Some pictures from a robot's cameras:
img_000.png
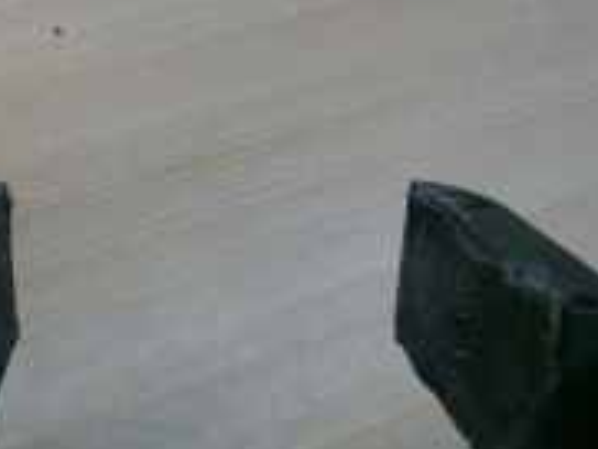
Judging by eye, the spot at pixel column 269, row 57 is 20.1 centimetres from the camera.
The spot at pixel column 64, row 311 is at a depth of 14.3 centimetres.
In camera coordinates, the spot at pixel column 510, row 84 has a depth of 21.8 centimetres.
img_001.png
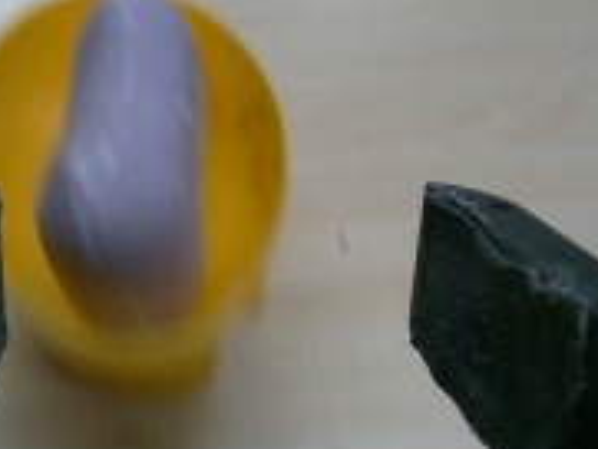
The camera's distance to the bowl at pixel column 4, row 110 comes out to 18.2 centimetres.
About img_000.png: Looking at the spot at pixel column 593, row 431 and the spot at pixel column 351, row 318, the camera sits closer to the spot at pixel column 593, row 431.
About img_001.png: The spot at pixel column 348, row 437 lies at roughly 19.1 centimetres from the camera.
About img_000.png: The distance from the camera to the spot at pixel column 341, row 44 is 21.0 centimetres.
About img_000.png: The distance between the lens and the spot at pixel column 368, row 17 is 22.1 centimetres.
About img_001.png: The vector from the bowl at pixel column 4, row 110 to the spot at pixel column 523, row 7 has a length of 27.7 centimetres.
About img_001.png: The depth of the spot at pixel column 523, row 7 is 37.2 centimetres.
